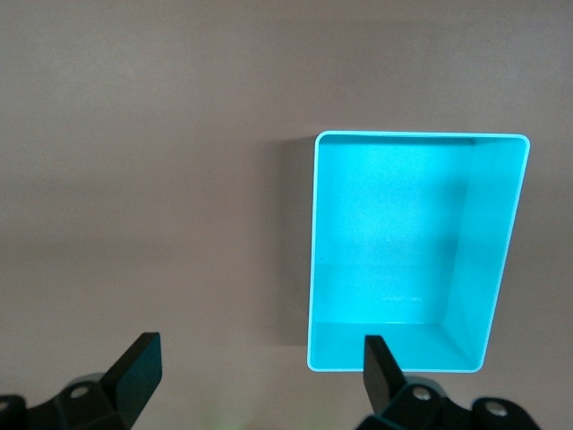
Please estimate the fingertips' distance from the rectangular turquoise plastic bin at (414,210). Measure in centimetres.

Roughly 40 cm

